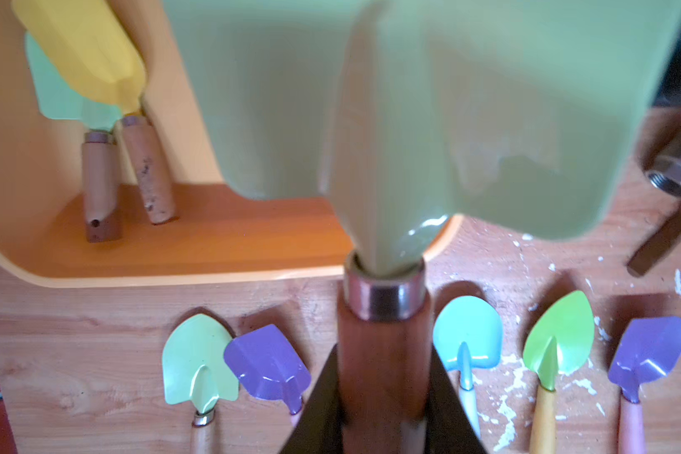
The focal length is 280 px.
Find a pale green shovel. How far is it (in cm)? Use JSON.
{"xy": [199, 380], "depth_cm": 29.6}
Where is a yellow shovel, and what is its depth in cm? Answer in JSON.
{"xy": [64, 11], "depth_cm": 20.7}
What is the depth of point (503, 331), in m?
0.300
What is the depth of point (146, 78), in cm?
23.4
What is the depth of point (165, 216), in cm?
24.2
